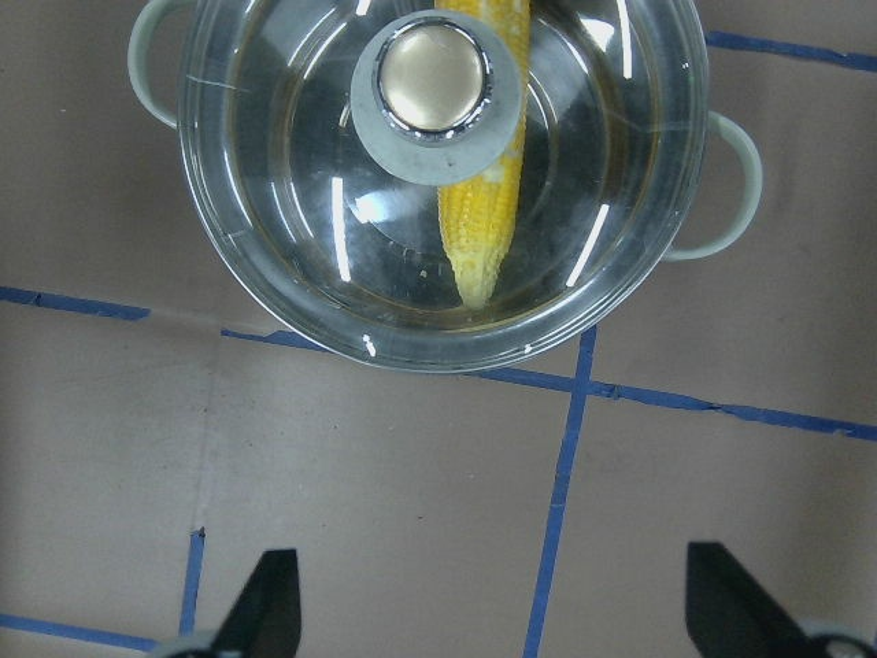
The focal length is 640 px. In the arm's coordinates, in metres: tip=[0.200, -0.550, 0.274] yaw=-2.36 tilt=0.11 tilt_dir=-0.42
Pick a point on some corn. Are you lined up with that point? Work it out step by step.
Corn: at (480, 233)
Spot straight below the gripper: (476, 409)
Gap right in the image ≈ 0.003 m
Gap up in the image ≈ 0.105 m
Image right, in the arm's axes = (cos(yaw), sin(yaw)) = (cos(-2.36), sin(-2.36)) = (-0.710, -0.704)
Image up, in the arm's axes = (-sin(yaw), cos(yaw)) = (0.704, -0.710)
Move = gap right × image right + gap up × image up = 0.003 × (-0.710, -0.704) + 0.105 × (0.704, -0.710) = (0.072, -0.077) m
Target = tip + move = (0.200, -0.550) + (0.072, -0.077) = (0.272, -0.627) m
Length of the move = √(0.072² + (-0.077)²) = 0.105 m
Lined up (within 0.02 m)? 0.105 ≥ 0.02, so no
